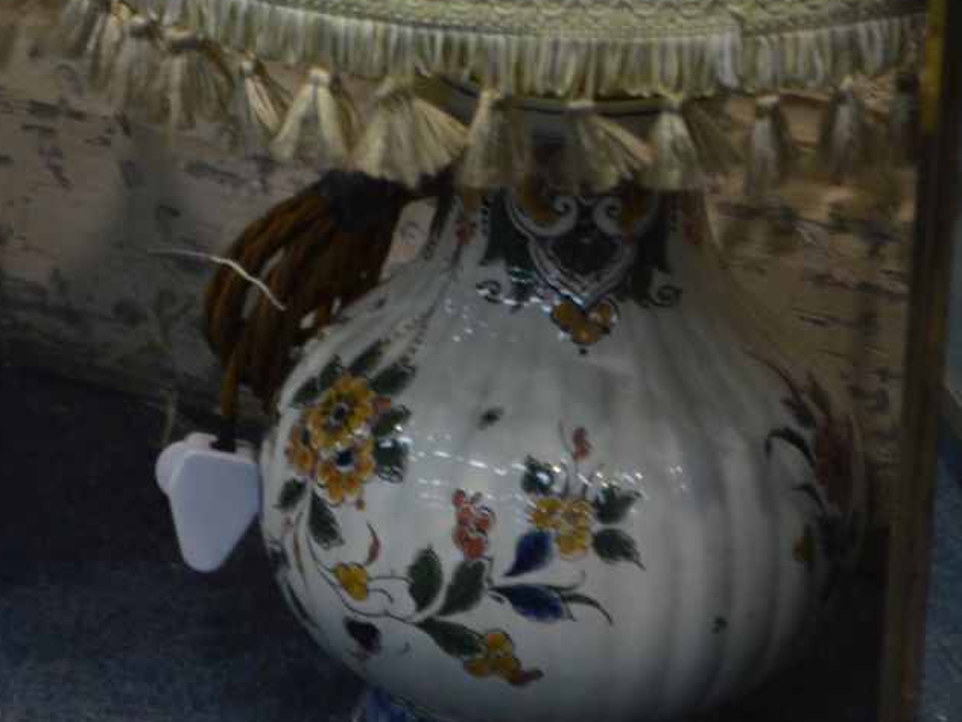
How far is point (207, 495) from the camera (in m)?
2.22
